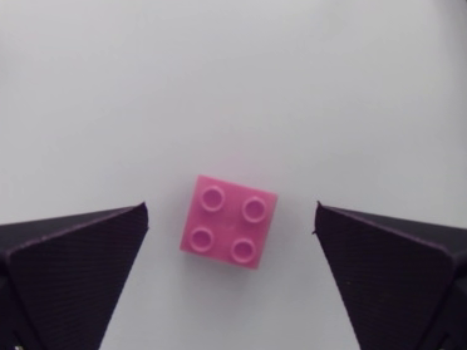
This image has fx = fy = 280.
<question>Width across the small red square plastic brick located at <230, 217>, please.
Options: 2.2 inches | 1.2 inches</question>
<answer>1.2 inches</answer>
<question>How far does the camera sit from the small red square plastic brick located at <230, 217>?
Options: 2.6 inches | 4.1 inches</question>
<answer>4.1 inches</answer>
